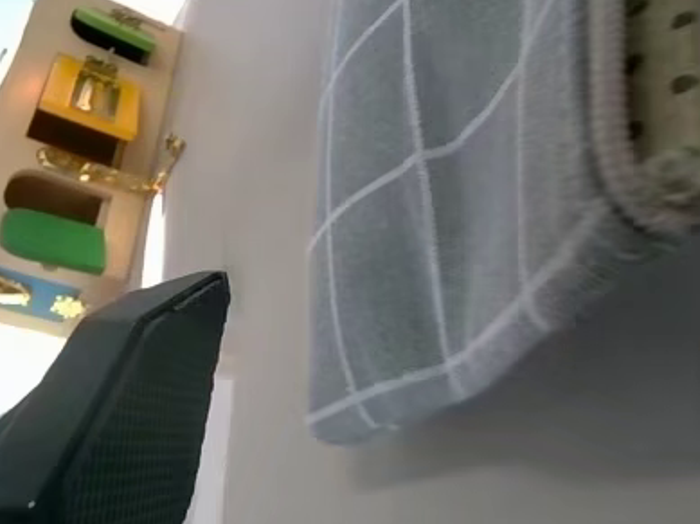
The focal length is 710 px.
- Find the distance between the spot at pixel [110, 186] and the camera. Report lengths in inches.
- 24.8 in
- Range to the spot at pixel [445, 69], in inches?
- 6.0 in
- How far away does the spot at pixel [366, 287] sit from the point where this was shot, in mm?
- 169 mm
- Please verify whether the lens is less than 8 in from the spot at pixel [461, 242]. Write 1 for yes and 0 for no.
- 1
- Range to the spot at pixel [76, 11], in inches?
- 27.4 in
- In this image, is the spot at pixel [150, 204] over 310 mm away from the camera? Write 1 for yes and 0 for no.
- 1
